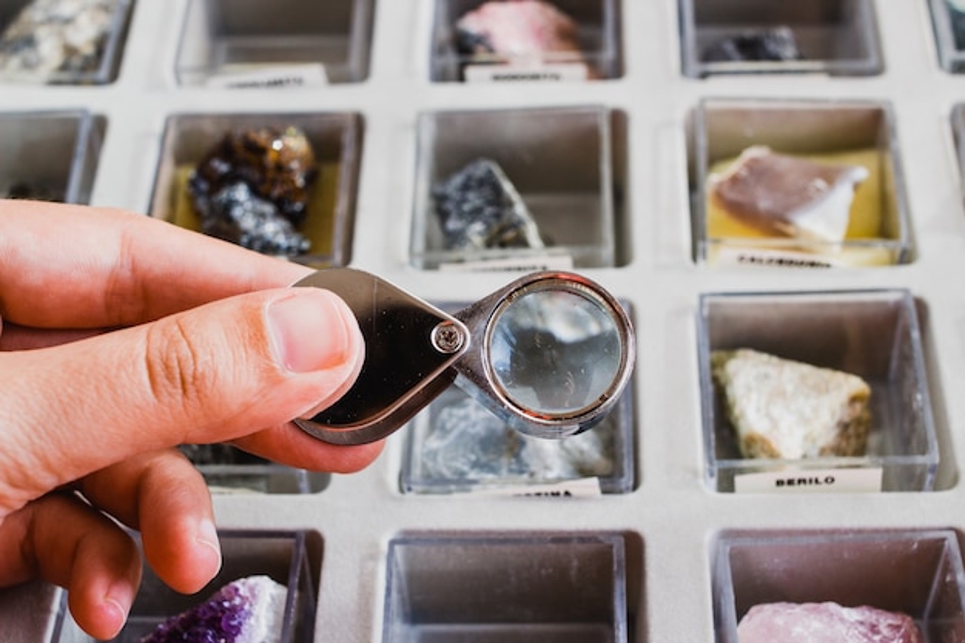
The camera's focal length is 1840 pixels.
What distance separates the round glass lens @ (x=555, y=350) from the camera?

Roughly 11.4 in.

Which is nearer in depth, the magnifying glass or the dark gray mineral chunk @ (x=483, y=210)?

The magnifying glass.

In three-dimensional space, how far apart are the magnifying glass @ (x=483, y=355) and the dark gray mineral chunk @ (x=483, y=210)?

Roughly 3.7 in.

